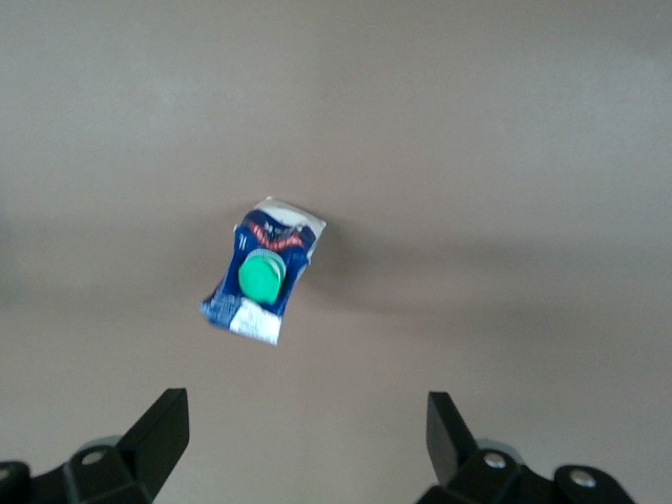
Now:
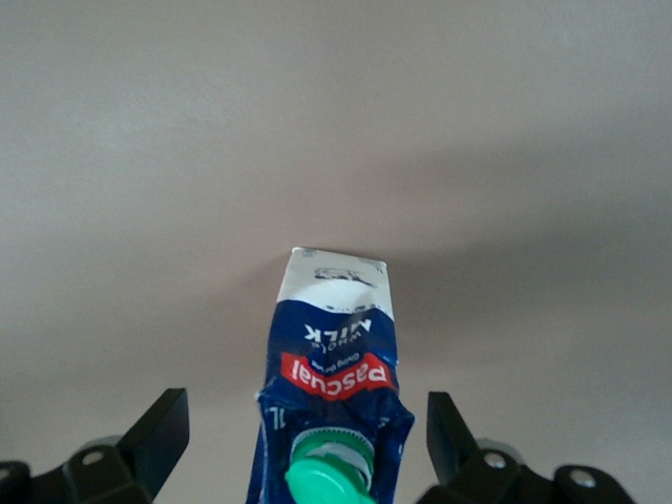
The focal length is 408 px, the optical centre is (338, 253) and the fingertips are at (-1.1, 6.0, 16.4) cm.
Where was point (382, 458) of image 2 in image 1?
[288, 276]
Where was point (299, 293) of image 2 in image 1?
[264, 210]
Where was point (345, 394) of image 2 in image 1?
[277, 251]
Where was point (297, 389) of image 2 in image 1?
[254, 236]
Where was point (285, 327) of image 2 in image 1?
[254, 217]
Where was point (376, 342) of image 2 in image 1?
[302, 235]
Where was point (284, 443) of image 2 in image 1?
[241, 258]
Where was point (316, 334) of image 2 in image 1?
[270, 228]
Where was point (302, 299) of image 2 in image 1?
[267, 212]
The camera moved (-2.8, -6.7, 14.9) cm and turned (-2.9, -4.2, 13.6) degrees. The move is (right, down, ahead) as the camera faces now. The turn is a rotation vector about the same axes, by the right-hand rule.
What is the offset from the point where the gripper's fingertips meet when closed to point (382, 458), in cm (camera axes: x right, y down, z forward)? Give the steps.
Same point in image 1: (288, 276)
Lens distortion: small
Without the rotation = (288, 276) rotated by (2.9, 4.2, -13.6) degrees = (322, 263)
Disparity in y = 263 − 458 = -195 px
Pixels from centre = 263 − 253 = 10 px
Depth = (focal length × move down − pixels from centre × move ahead) ÷ disparity = (408 × (-6.7) − 10 × 14.9) ÷ (-195) = (-2733.6 − 149) ÷ (-195) = -2882.6 ÷ (-195) = 14.8 cm
Right of the camera = (x − centre x) × depth ÷ focal length = (382 − 338) × 14.8 ÷ 408 = 1.6 cm
Down from the camera = (y − centre y) × depth ÷ focal length = (458 − 253) × 14.8 ÷ 408 = 7.4 cm
Offset = (right, down, depth) − fingertips = (1.6, 7.4, 14.8) − (-1.1, 6.0, 16.4) = (2.7, 1.4, -1.6) cm
Would the fingertips close on that exact spot? maybe
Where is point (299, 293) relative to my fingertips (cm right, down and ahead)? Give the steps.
Same point in image 1: (264, 210)
Lens distortion: small
Without the rotation = (264, 210) rotated by (2.9, 4.2, -13.6) degrees = (284, 205)
Disparity in y = 205 − 293 = -88 px
Pixels from centre = 205 − 253 = -48 px
Depth = (focal length × move down − pixels from centre × move ahead) ÷ disparity = (408 × (-6.7) − (-48) × 14.9) ÷ (-88) = (-2733.6 − (-715.2)) ÷ (-88) = -2018.4 ÷ (-88) = 22.9 cm
Right of the camera = (x − centre x) × depth ÷ focal length = (299 − 338) × 22.9 ÷ 408 = -2.2 cm
Down from the camera = (y − centre y) × depth ÷ focal length = (293 − 253) × 22.9 ÷ 408 = 2.2 cm
Offset = (right, down, depth) − fingertips = (-2.2, 2.2, 22.9) − (-1.1, 6.0, 16.4) = (-1.1, -3.8, 6.5) cm
Would the fingertips close on that exact spot? no
